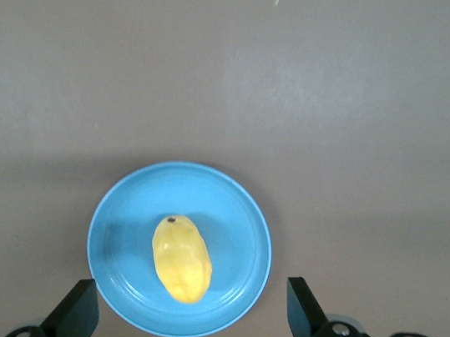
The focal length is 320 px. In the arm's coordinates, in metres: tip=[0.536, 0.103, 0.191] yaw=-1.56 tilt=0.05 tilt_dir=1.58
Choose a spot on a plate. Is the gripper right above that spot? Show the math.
Plate: at (184, 188)
Going straight down, the gripper lands at: (210, 204)
Gap right in the image ≈ -0.028 m
Gap up in the image ≈ 0.018 m
Image right, in the arm's axes = (cos(yaw), sin(yaw)) = (cos(-1.56), sin(-1.56)) = (0.011, -1.000)
Image up, in the arm's axes = (-sin(yaw), cos(yaw)) = (1.000, 0.011)
Move = gap right · image right + gap up · image up = -0.028 · (0.011, -1.000) + 0.018 · (1.000, 0.011) = (0.018, 0.028) m
New position = tip + move = (0.536, 0.103) + (0.018, 0.028) = (0.554, 0.131) m
Distance to move = √(0.018² + 0.028²) = 0.033 m
Lined up (within 0.02 m)? 0.033 ≥ 0.02, so no
